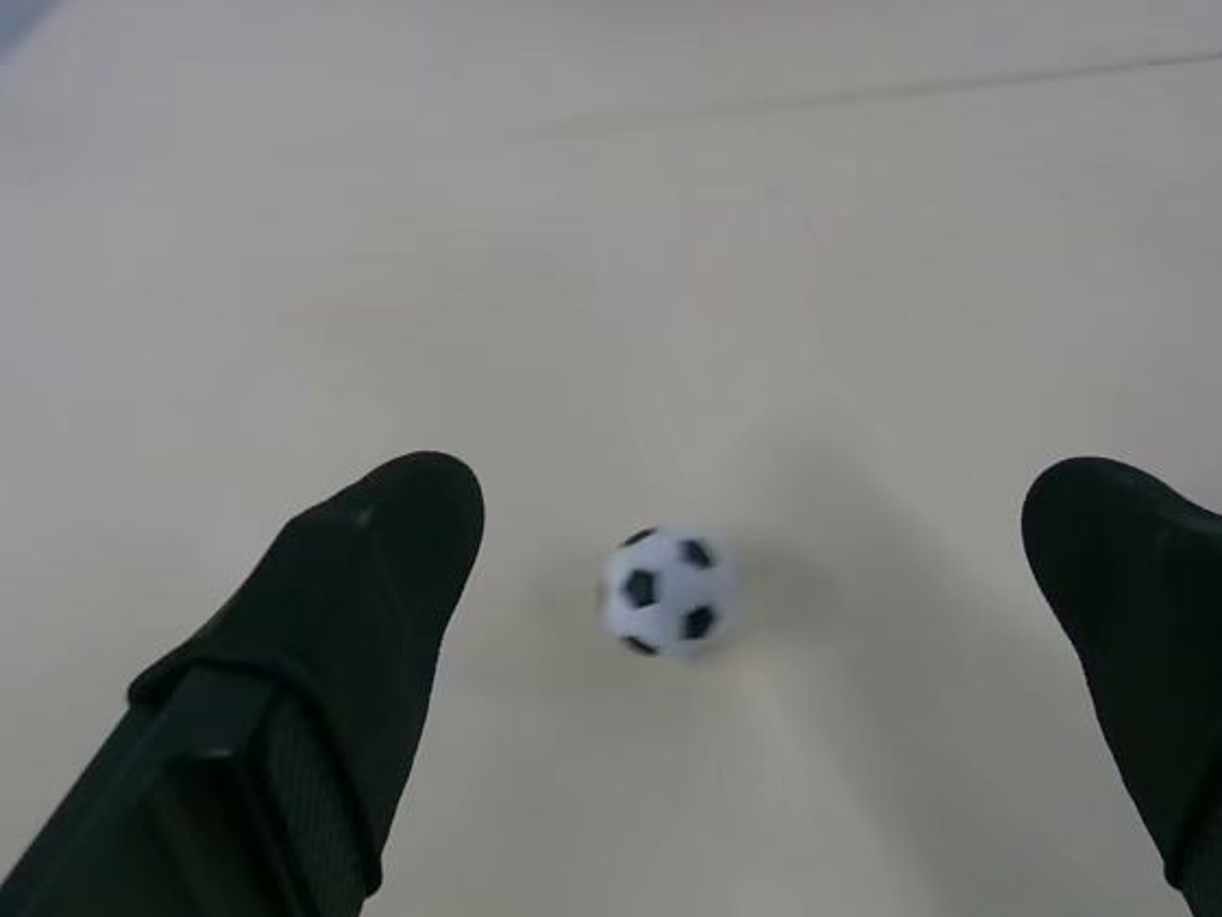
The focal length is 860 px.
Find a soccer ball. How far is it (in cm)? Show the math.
Pixel: (667, 580)
Endpoints: (600, 592), (730, 592)
Size in the image = 730 - 600 = 130 px
Physical size ≈ 2.2 cm
Distance from the camera = focal length * physical size / size in the image = 860 * 2.2 / 130 = 14.6 cm
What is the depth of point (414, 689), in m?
0.081
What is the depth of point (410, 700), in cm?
7.9
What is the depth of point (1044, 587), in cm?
10.0
